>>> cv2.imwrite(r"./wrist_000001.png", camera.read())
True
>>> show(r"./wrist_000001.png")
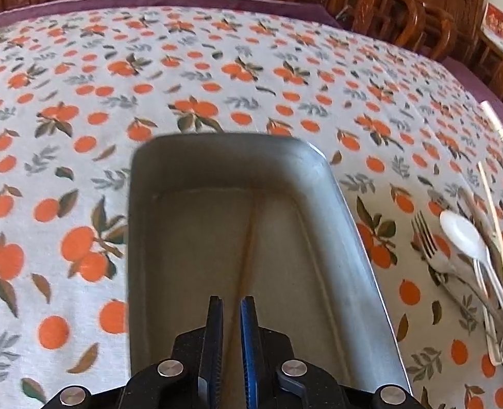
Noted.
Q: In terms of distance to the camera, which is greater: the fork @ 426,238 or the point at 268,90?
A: The point at 268,90 is more distant.
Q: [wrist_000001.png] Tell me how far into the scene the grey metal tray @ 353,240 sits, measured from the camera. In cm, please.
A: The grey metal tray @ 353,240 sits about 16.9 centimeters away.
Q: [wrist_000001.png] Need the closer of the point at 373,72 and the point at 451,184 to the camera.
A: The point at 451,184 is closest.
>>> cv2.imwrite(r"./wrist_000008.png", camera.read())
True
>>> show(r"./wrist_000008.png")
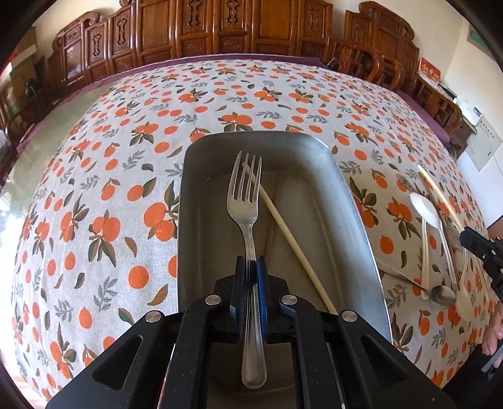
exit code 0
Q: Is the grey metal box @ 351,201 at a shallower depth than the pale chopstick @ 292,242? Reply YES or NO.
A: YES
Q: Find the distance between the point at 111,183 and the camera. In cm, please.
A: That's 18.9 centimeters.
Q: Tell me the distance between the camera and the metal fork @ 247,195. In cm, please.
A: It's roughly 15.7 centimeters from the lens.
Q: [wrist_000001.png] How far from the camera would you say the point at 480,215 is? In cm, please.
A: I'd estimate 29.7 centimeters.
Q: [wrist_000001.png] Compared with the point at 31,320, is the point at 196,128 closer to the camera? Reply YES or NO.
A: NO
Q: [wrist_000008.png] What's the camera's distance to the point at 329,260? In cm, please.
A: Approximately 15.9 centimeters.
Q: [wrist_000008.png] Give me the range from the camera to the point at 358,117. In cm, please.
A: 29.9 centimeters from the camera.
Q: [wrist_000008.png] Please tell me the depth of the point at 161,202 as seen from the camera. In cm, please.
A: Its depth is about 17.9 centimeters.
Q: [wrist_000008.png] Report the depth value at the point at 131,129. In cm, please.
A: Roughly 24.3 centimeters from the viewpoint.
